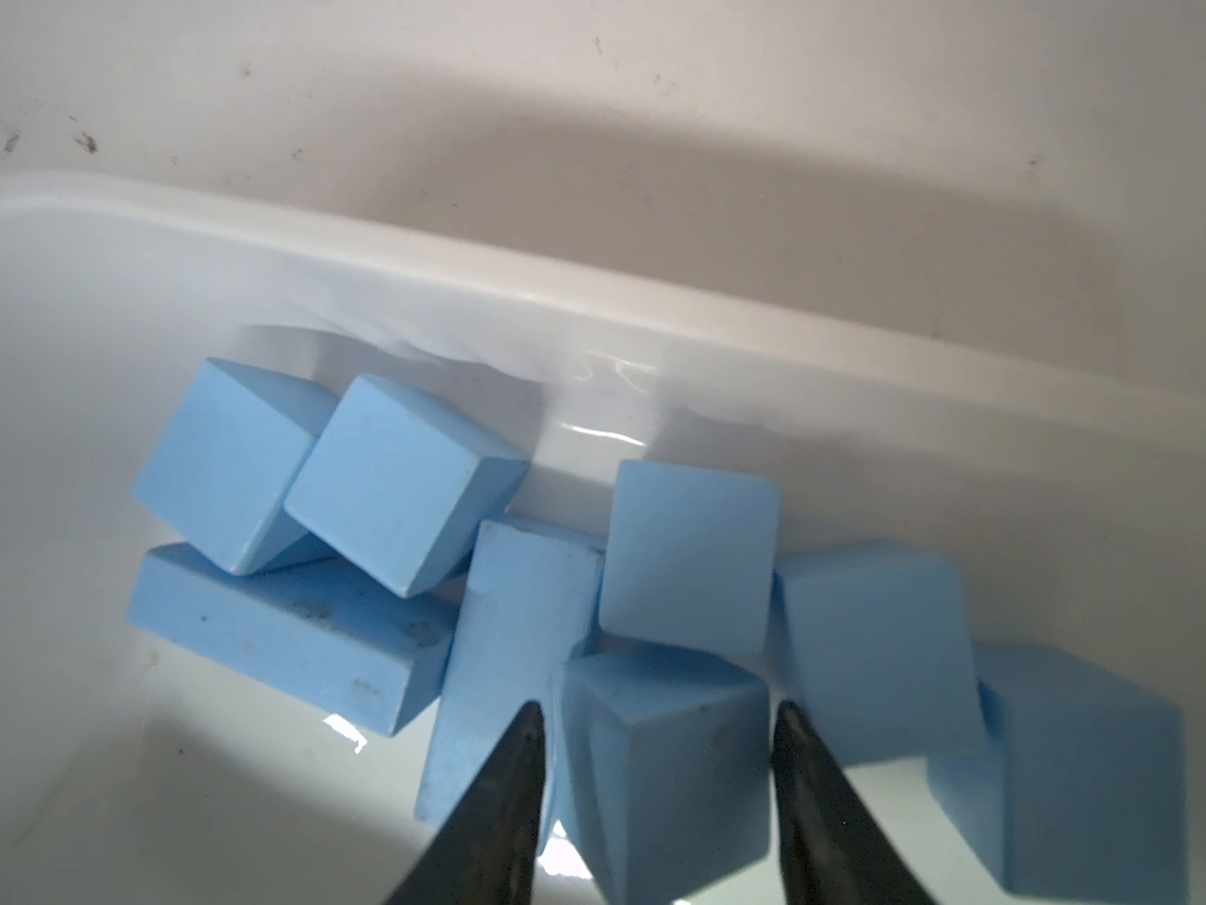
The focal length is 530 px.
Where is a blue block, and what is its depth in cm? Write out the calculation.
Location: (307, 626)
Edge pixels: (144, 559), (441, 680)
Apparent span = √((441 - 144)² + (680 - 559)²) = 321 px
True span ≈ 6.3 cm
Depth = focal length · true span / apparent span = 530 · 6.3 / 321 = 10.4 cm
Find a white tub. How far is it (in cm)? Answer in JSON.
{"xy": [1185, 538], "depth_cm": 11.8}
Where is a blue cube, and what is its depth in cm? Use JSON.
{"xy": [248, 420], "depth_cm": 10.5}
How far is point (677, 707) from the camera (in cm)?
8.4
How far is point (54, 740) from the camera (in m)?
0.119
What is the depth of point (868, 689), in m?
0.092
